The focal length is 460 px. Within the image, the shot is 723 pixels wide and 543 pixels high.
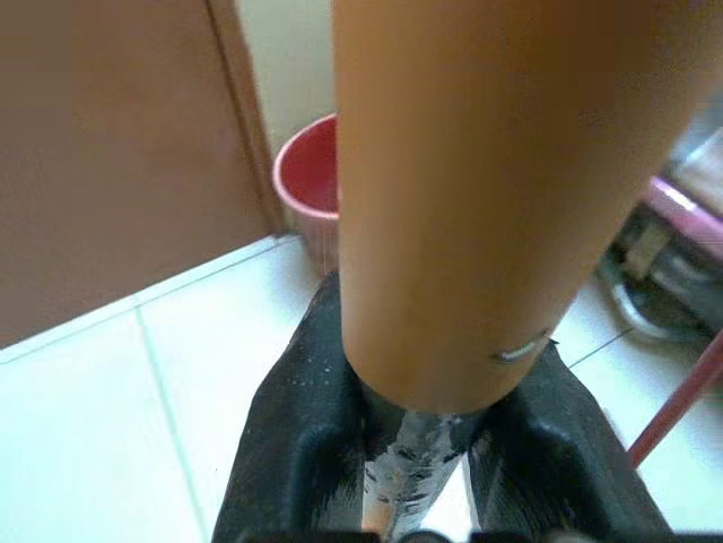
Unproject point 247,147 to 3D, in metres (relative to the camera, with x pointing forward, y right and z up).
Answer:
(0.877, -0.229, 0.236)

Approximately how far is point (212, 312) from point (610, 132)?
96.0 centimetres

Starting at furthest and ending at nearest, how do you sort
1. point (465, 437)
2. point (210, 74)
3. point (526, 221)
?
1. point (210, 74)
2. point (465, 437)
3. point (526, 221)

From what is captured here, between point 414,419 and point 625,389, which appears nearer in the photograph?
point 414,419

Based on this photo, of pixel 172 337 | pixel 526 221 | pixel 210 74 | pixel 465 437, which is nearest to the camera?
pixel 526 221

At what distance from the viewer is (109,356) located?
888 mm

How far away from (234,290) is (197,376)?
194 millimetres

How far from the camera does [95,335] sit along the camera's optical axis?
2.999ft

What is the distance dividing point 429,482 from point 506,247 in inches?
1.98

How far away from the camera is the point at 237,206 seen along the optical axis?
0.976 metres

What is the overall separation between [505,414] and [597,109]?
0.132ft

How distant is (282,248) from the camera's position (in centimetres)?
103.1

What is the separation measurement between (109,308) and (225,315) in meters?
0.247

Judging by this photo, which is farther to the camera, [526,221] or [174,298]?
[174,298]

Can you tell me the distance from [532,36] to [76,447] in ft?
3.208

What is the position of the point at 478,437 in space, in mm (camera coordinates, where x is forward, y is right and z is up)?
(71, 17, -25)

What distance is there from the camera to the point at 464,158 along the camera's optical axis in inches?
1.79

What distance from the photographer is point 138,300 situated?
0.953 m

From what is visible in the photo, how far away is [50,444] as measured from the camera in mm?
801

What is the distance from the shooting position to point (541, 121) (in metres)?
0.042

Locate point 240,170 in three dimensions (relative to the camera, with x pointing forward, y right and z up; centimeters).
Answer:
(90.9, -25.3, 20.0)

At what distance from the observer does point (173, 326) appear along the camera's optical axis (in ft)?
3.019

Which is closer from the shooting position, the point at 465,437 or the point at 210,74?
the point at 465,437
